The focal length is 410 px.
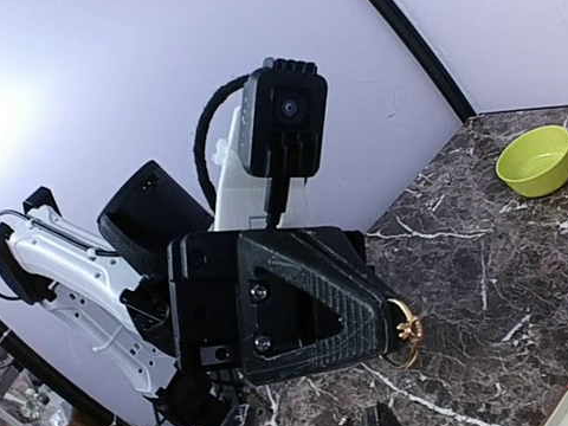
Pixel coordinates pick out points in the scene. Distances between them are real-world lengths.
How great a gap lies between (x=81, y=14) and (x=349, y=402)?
0.765 metres

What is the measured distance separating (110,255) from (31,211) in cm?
13.1

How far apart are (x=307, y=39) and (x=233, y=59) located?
0.151 m

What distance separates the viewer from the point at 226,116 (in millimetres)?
717

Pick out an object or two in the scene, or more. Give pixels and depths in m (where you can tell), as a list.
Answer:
- lime-green bowl (536, 159): 0.487 m
- ring (405, 328)

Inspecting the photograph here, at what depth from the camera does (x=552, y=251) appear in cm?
38.1

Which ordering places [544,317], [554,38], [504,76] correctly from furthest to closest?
1. [504,76]
2. [554,38]
3. [544,317]

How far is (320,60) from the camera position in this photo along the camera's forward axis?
2.466 ft

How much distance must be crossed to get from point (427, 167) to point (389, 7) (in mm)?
346

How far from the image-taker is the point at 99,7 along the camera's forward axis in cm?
63.0

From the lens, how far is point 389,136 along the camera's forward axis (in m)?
0.807

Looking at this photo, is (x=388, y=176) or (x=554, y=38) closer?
(x=554, y=38)

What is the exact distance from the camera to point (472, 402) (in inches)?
12.79

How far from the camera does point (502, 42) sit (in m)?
0.597

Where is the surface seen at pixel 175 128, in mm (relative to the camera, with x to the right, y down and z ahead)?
(-194, -150, 697)

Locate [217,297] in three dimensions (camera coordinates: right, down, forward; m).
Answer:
(-0.030, 0.037, 0.174)

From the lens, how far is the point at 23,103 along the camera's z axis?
2.018 ft

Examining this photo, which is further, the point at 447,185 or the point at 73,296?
the point at 447,185
